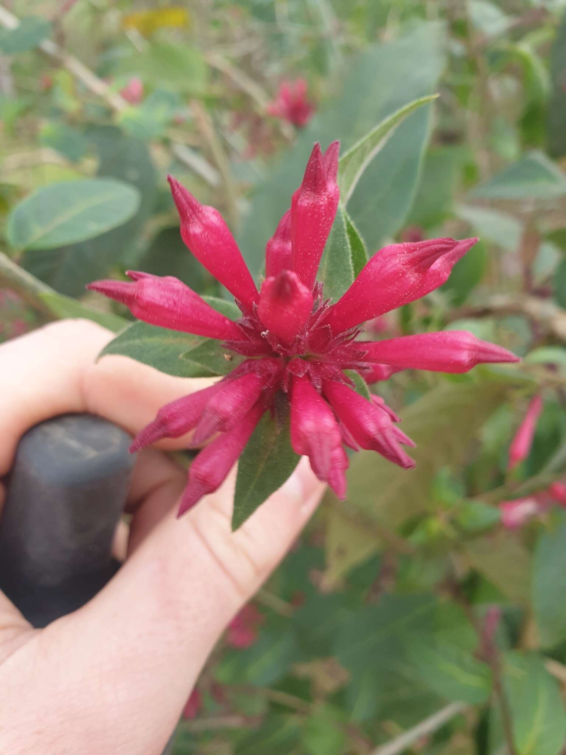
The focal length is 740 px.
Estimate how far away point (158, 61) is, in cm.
30.8
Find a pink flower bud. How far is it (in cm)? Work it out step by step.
Position in the image: (168, 305)
Endpoints: (88, 284), (241, 332)
Size in the image = √((241 - 88)² + (332 - 284)²) = 160 px
True size ≈ 3.0 cm
Distance = focal length · true size / size in the image = 740 · 3.0 / 160 = 13.9 cm
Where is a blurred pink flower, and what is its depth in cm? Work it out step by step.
Position in the image: (293, 103)
Endpoints: (288, 81), (298, 128)
Size in the image = √((298 - 288)² + (128 - 81)²) = 48 px
True size ≈ 2.6 cm
Distance = focal length · true size / size in the image = 740 · 2.6 / 48 = 40.1 cm
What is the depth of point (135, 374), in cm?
19.0
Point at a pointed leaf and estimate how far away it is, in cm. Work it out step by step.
Position in the image: (71, 213)
Endpoints: (6, 231), (139, 193)
Size in the image = √((139 - 6)² + (231 - 193)²) = 138 px
True size ≈ 4.1 cm
Distance = focal length · true size / size in the image = 740 · 4.1 / 138 = 22.0 cm
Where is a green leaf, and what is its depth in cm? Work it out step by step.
Position in the image: (349, 125)
Endpoints: (257, 272), (442, 30)
Size in the image = √((442 - 257)² + (272 - 30)²) = 305 px
True size ≈ 9.4 cm
Distance = focal length · true size / size in the image = 740 · 9.4 / 305 = 22.8 cm
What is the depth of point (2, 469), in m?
0.181
